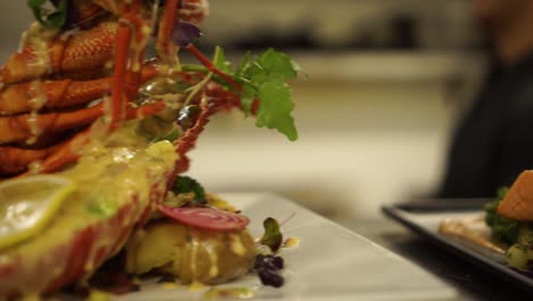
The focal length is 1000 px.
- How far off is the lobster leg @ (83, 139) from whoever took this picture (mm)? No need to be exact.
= 401
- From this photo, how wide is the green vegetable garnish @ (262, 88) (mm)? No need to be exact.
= 31
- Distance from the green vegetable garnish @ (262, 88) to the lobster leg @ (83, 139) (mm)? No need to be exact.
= 83
